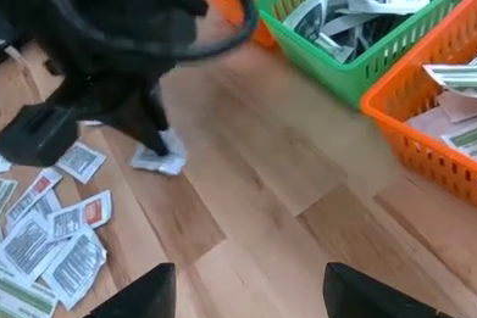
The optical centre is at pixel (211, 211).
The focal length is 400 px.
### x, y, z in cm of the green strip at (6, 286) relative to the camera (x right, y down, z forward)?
(-17.6, 6.5, 32.7)

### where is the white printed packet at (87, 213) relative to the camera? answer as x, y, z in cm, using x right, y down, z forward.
(-11.0, 0.4, 33.4)

